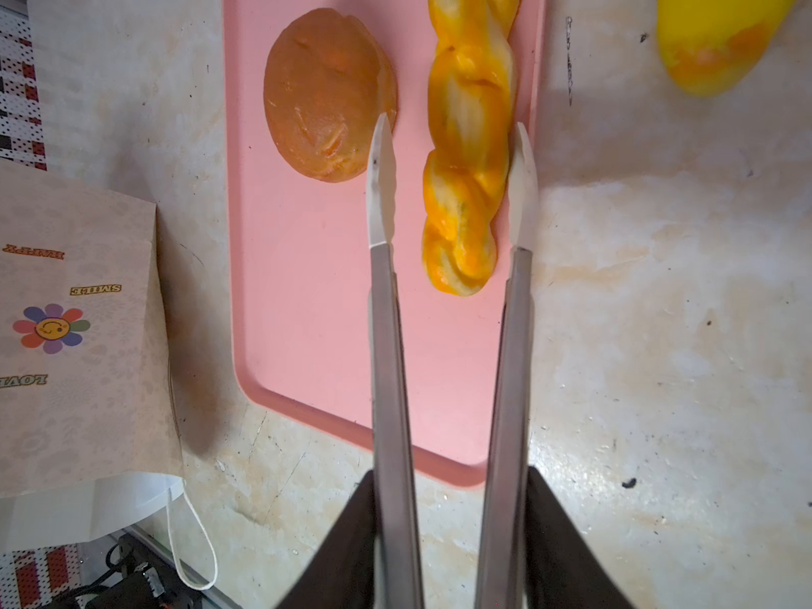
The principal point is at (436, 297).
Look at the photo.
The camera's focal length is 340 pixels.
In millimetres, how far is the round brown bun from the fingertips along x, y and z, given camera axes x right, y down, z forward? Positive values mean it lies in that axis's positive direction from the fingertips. -66, -167, 102
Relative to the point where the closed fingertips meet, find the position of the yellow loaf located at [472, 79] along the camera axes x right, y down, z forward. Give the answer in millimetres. 14, -157, 84
